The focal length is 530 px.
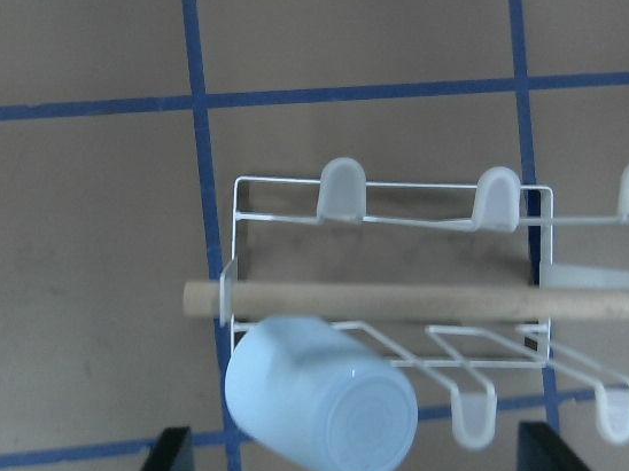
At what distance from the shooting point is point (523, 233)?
39.7 centimetres

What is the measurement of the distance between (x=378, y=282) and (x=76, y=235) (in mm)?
213

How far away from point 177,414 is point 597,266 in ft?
1.07

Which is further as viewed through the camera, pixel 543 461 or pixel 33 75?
pixel 33 75

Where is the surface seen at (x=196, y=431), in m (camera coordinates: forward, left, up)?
(0.374, 0.083, -0.138)

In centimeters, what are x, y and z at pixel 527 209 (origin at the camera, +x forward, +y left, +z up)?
(39.8, -15.8, 2.0)

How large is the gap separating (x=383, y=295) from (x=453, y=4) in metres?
0.27

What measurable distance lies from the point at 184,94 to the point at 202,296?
0.21 m

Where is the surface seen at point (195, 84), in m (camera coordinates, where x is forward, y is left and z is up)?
(0.374, 0.083, 0.106)

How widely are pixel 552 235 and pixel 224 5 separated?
0.29m

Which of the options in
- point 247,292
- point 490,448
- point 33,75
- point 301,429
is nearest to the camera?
point 247,292

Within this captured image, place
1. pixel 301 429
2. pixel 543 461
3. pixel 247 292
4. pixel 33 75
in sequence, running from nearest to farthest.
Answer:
pixel 543 461, pixel 247 292, pixel 301 429, pixel 33 75

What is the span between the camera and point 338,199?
0.738ft

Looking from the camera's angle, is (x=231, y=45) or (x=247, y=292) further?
(x=231, y=45)

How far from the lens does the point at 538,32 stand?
399 mm

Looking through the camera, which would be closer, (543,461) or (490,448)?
(543,461)

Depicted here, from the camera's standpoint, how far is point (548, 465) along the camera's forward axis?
0.412 feet

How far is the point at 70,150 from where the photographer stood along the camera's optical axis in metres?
0.37

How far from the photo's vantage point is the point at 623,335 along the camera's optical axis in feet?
1.33

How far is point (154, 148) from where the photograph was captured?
1.219ft

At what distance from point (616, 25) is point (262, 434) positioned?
389 millimetres

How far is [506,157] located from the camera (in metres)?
0.40

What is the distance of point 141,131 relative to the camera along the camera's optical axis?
1.217 ft
